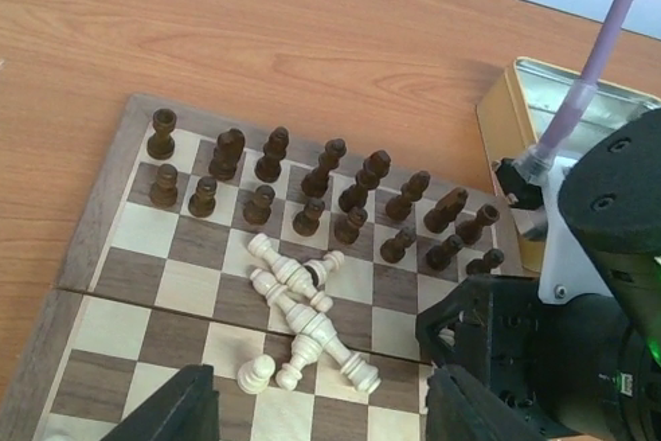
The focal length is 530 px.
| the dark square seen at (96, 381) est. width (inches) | 1.2 |
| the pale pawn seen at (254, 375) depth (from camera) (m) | 0.252 |
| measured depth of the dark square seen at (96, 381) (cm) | 24.5 |
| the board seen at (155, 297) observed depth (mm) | 276 |
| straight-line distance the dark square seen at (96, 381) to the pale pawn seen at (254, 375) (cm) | 7.4 |
